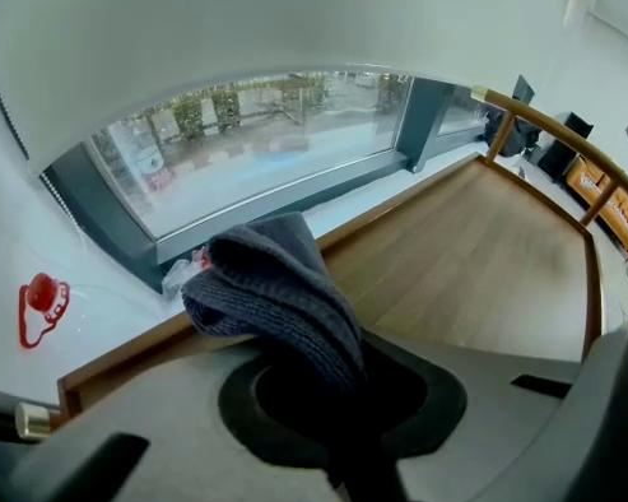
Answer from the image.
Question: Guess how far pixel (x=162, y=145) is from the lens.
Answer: 358 mm

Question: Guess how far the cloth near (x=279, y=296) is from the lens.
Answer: 78 mm

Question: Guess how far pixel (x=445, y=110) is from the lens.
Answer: 458 mm

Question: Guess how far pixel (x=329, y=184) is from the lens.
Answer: 551 mm

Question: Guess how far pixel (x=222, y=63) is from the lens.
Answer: 148 mm

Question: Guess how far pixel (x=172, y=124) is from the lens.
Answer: 337 mm

